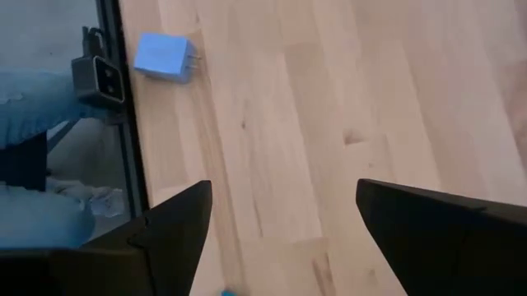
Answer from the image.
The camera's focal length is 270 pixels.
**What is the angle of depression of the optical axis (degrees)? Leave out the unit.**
85

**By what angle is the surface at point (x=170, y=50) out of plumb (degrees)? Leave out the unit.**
90

